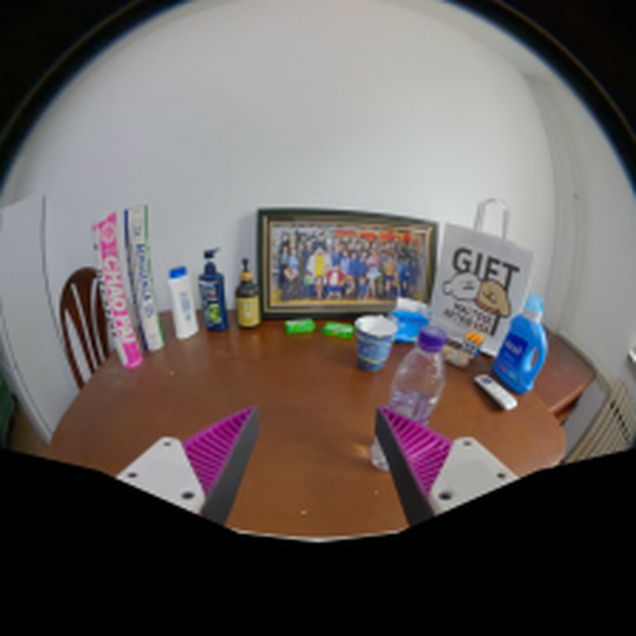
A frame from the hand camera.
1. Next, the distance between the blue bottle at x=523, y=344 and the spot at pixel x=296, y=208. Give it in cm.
~72.4 centimetres
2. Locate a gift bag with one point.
x=484, y=276
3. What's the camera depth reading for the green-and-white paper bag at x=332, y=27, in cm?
not visible
